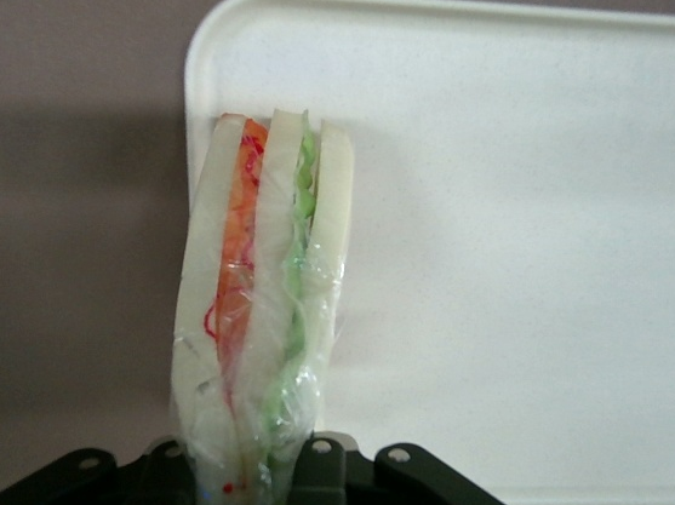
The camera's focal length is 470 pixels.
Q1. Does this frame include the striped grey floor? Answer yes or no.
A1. No.

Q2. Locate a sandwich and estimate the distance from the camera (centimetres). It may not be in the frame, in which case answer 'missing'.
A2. x=261, y=321, 11.9 centimeters

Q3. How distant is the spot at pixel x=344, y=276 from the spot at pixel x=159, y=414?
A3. 12.2 centimeters.

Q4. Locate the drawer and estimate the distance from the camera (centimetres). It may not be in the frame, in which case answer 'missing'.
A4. missing

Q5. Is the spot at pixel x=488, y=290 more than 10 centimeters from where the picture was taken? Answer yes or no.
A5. Yes.

